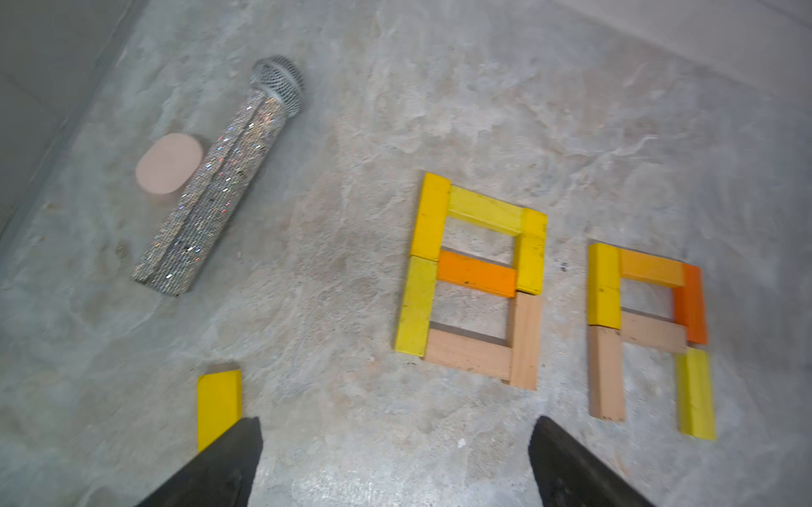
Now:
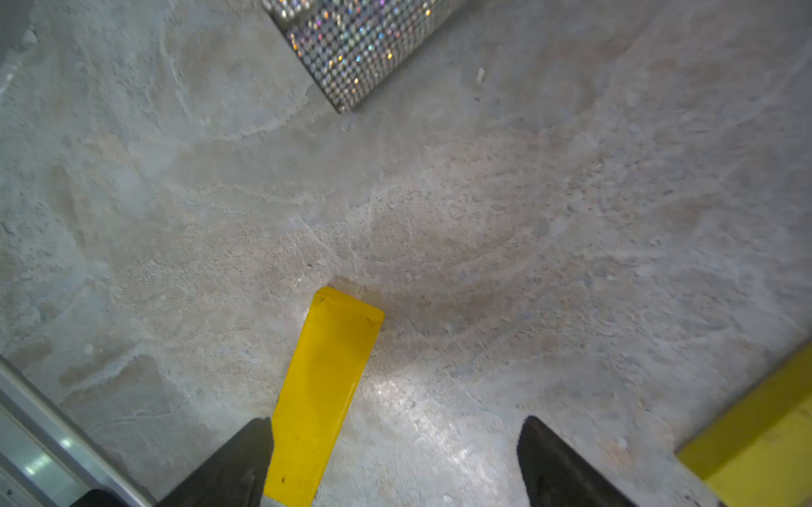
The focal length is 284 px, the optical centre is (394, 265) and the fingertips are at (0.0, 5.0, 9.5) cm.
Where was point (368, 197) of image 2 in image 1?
[210, 322]
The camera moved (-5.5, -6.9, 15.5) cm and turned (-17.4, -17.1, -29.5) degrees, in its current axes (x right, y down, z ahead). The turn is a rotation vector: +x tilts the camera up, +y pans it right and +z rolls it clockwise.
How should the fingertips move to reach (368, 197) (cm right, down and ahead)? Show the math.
Same point in image 1: (210, 322)
Lens distortion: small, but non-square pixels can throw off triangulation
Depth ≈ 11.8 cm
Right of the camera = (x - centre x) * depth / focal length = (368 - 394) * 11.8 / 284 = -1.1 cm
Down from the camera = (y - centre y) * depth / focal length = (197 - 265) * 11.8 / 284 = -2.8 cm
Offset = (right, down, depth) - fingertips = (-1.1, -2.8, 11.8) - (0.0, 5.0, 9.5) = (-1.1, -7.8, 2.3) cm
Is that point where the fingertips would close? no
